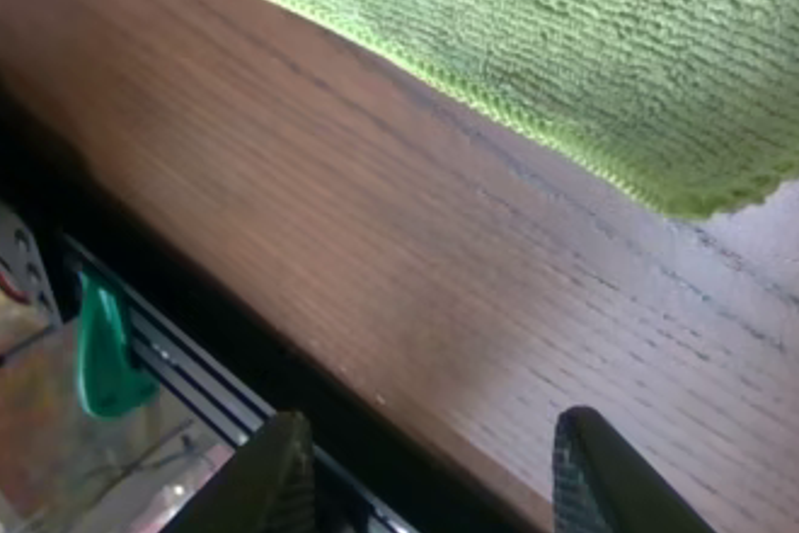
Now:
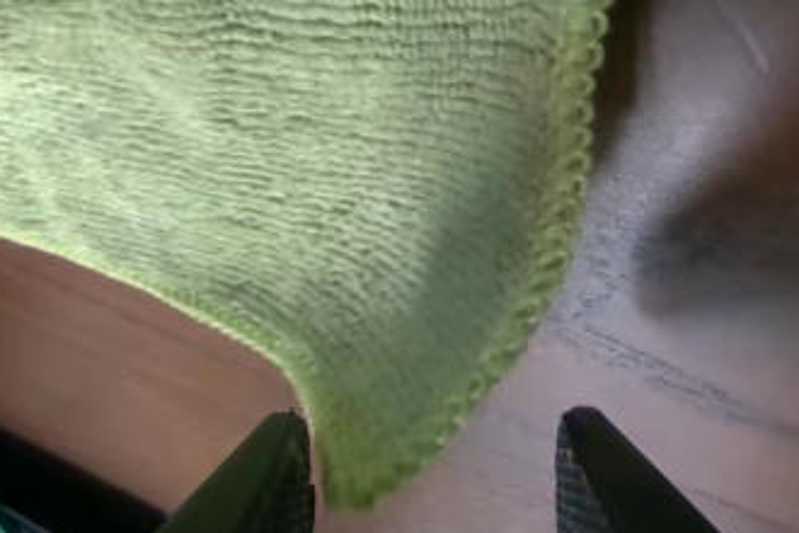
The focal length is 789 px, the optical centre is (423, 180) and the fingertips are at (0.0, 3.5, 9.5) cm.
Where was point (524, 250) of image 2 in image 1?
out of view
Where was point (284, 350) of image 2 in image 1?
[559, 127]
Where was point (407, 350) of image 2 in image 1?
[726, 124]
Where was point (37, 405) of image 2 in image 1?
[189, 195]
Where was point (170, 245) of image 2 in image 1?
[453, 25]
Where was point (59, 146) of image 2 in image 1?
out of view
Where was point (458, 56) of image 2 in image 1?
out of view
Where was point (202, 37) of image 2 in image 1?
out of view
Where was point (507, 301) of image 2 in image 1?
out of view
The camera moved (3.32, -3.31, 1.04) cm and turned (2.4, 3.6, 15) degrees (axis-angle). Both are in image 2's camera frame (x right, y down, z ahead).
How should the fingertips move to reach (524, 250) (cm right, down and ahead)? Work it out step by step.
In image 1: out of view, so can't triangulate
Depth ≈ 9.1 cm
Right of the camera = (x - centre x) * depth / focal length = (524 - 423) * 9.1 / 789 = 1.2 cm
Down from the camera = (y - centre y) * depth / focal length = (250 - 180) * 9.1 / 789 = 0.8 cm
From the fingertips = (right, down, depth) - fingertips = (1.2, 0.8, 9.1) - (0.0, 3.5, 9.5) = (1.2, -2.7, -0.4) cm
Between the fingers? no
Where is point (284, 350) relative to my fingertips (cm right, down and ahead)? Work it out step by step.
In image 1: (559, 127)
Lens distortion: small
Without the rotation = (559, 127) rotated by (-2.4, -3.6, -15) degrees = (495, 133)
Parallax in y = 133 - 350 = -217 px
Pixels from centre = 133 - 180 = -47 px
Depth = (focal length * move down - pixels from centre * move ahead) / parallax = (789 * (-3.31) - (-47) * 1.04) / (-217) = (-2611.59 - (-48.88)) / (-217) = -2562.71 / (-217) = 11.8 cm
Right of the camera = (x - centre x) * depth / focal length = (284 - 423) * 11.8 / 789 = -2.1 cm
Down from the camera = (y - centre y) * depth / focal length = (350 - 180) * 11.8 / 789 = 2.5 cm
From the fingertips = (right, down, depth) - fingertips = (-2.1, 2.5, 11.8) - (0.0, 3.5, 9.5) = (-2.1, -1.0, 2.3) cm
Between the fingers? no
